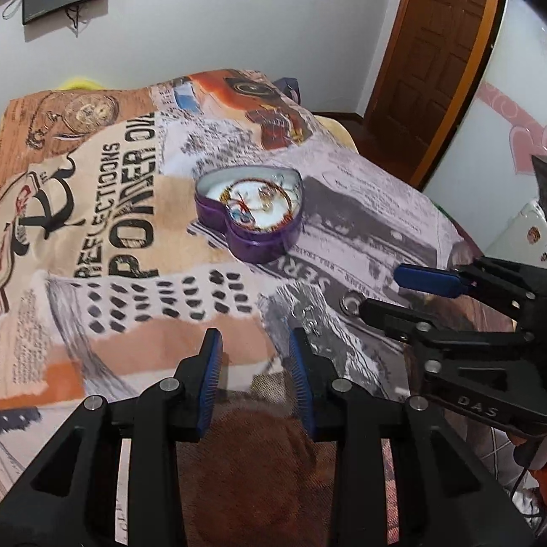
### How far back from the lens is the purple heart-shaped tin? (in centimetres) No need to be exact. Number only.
20

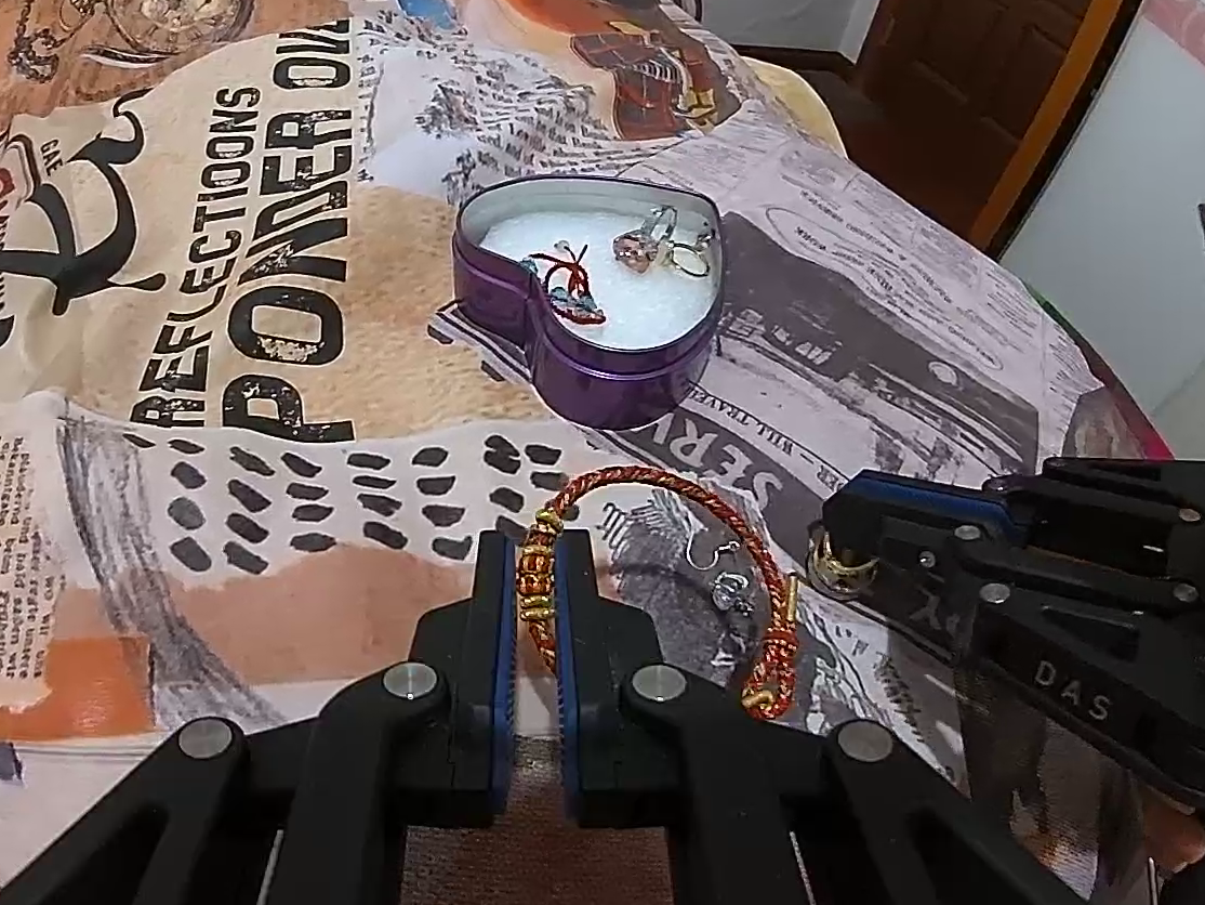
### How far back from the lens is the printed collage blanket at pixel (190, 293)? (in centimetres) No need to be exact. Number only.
22

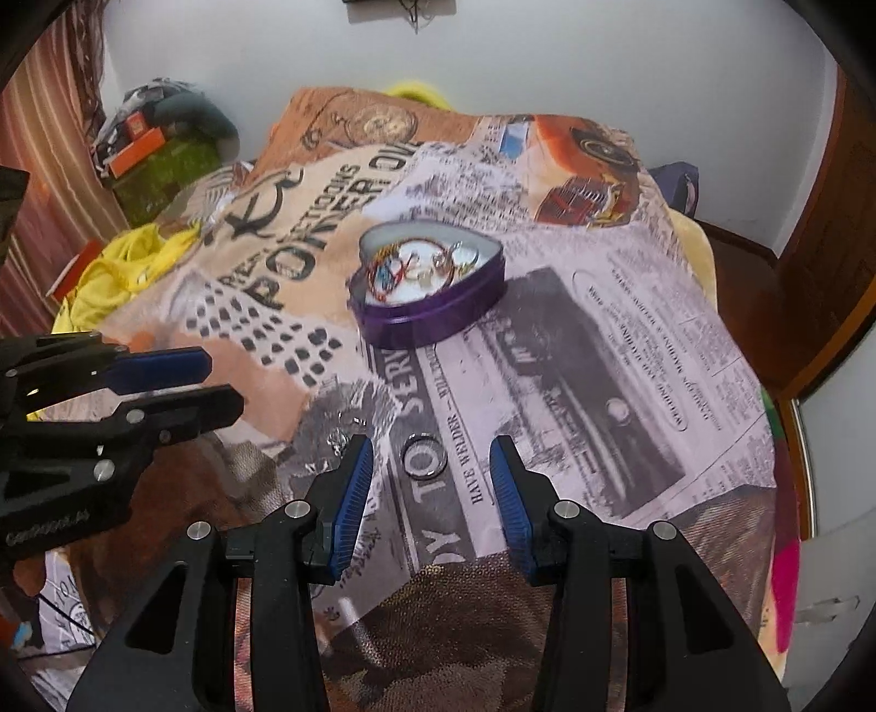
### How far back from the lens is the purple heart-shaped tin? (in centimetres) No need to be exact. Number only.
19

